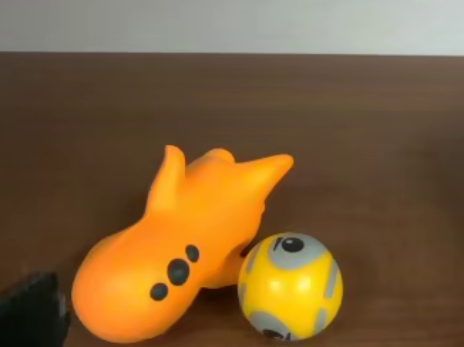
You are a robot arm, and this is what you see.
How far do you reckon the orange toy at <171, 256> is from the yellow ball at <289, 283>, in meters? 0.066 m
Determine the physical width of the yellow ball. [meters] 0.056 m
